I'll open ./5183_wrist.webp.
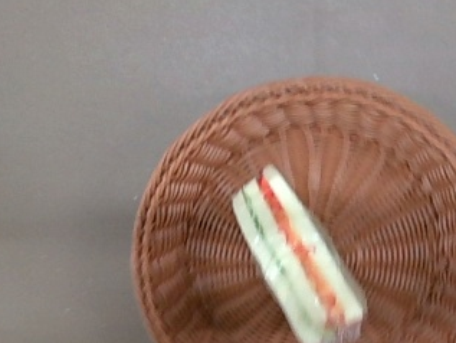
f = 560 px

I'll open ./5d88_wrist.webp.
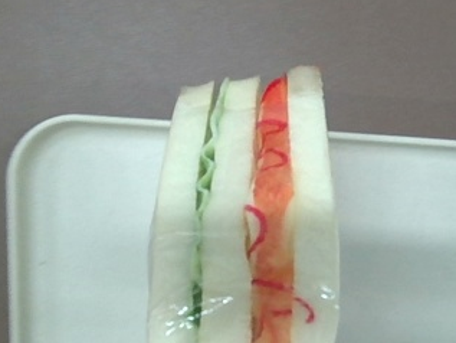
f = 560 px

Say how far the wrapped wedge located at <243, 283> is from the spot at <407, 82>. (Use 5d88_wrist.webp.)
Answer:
189 mm
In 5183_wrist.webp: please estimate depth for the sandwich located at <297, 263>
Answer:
395 mm
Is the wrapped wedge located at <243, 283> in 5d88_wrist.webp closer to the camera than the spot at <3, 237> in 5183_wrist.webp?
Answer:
yes
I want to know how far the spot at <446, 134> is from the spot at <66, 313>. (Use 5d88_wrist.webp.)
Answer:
220 mm
